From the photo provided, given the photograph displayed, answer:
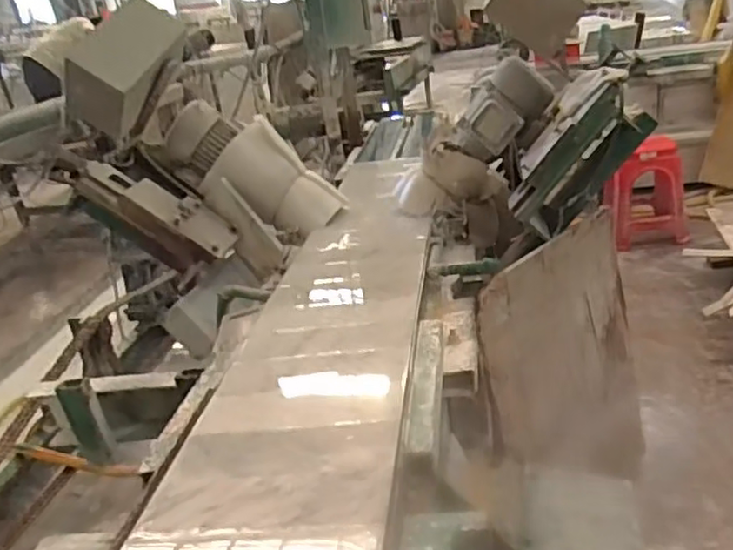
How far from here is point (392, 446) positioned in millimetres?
849

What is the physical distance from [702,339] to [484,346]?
50.23 inches

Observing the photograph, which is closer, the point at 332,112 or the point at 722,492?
the point at 722,492

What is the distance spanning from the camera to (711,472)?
63.62 inches

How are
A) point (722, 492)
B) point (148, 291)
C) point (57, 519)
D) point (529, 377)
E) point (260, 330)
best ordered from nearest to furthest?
point (260, 330) < point (529, 377) < point (722, 492) < point (57, 519) < point (148, 291)

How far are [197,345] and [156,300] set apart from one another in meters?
1.178

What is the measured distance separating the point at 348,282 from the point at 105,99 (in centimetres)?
61.6

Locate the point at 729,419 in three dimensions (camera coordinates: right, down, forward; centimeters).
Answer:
(106.1, 42.0, 180.7)

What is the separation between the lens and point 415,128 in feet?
8.351

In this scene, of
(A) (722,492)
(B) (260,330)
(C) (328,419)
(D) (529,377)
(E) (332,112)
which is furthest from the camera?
(E) (332,112)

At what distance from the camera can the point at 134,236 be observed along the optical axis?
5.291 ft

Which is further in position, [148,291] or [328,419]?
[148,291]

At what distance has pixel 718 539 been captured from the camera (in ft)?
4.689

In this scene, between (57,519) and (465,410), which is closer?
(465,410)

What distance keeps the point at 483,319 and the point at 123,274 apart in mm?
1656

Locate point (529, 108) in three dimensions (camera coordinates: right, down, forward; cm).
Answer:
(37.6, -37.7, 150.1)

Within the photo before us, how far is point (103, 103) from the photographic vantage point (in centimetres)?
144.0

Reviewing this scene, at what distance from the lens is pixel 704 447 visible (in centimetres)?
170.3

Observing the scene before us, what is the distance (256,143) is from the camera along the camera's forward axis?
5.309 ft

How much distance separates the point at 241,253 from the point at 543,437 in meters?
0.826

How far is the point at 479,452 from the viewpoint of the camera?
133.3 cm

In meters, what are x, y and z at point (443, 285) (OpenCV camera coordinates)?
(0.168, 0.023, 1.397)

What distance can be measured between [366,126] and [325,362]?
1749 mm
